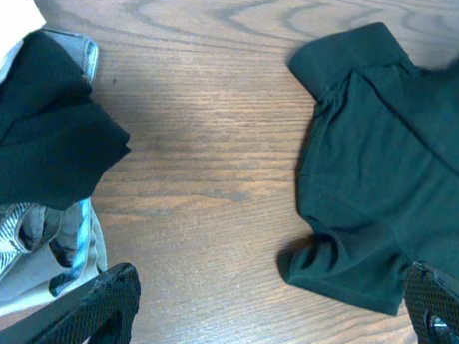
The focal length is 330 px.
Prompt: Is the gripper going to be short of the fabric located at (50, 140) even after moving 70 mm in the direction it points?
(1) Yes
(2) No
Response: 1

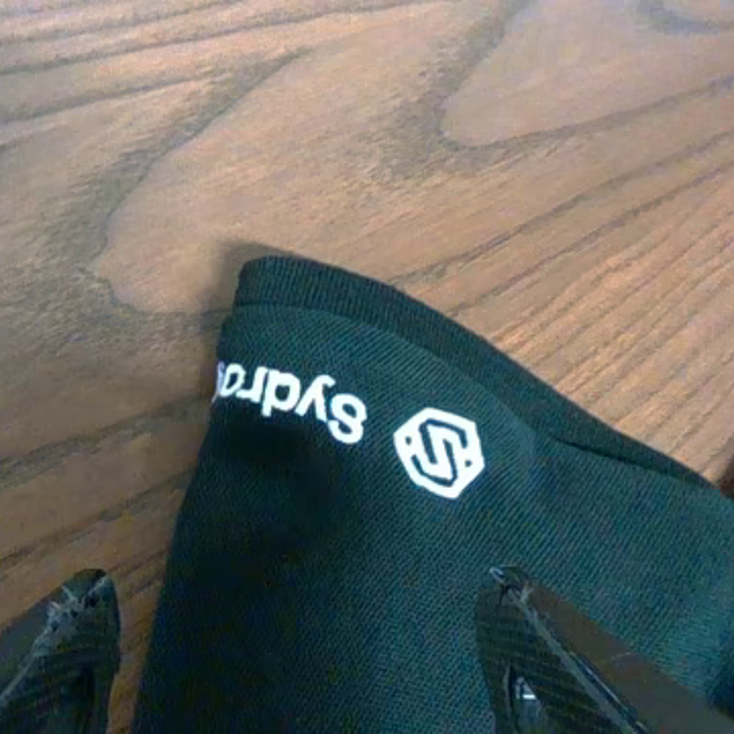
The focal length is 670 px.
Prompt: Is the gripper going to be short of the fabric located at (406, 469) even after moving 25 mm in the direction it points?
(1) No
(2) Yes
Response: 2

